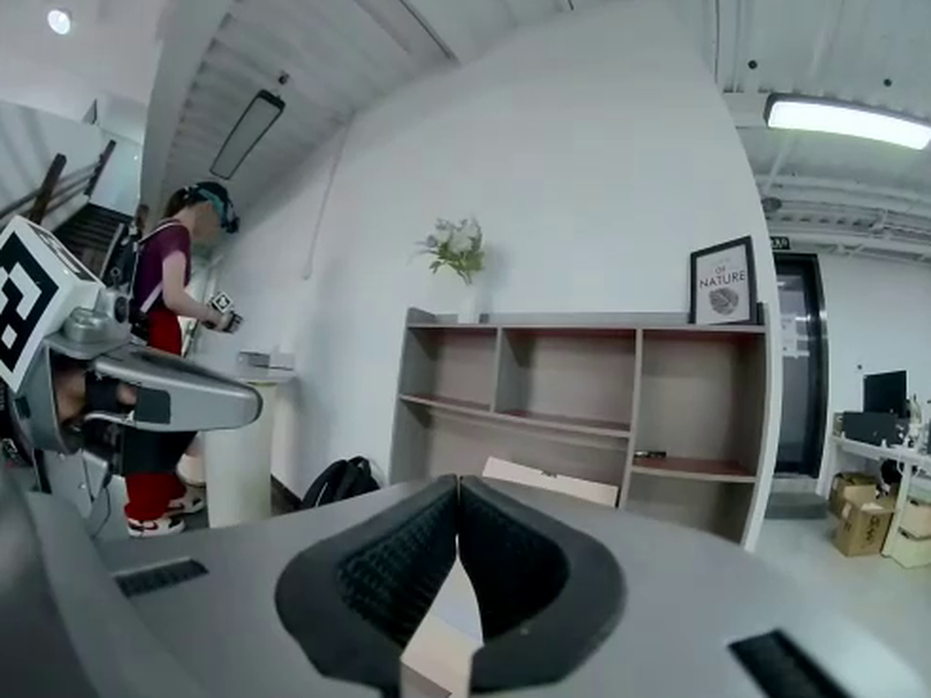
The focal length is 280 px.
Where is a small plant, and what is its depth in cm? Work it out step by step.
Location: (455, 244)
Opposite edges: (419, 250), (483, 250)
Apparent size = 483 - 419 = 64 px
Real size ≈ 18.8 cm
Distance from the camera = focal length · real size / apparent size = 280 · 18.8 / 64 = 82.2 cm
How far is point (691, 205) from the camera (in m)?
0.601
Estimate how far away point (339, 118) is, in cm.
186.1
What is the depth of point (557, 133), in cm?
85.5
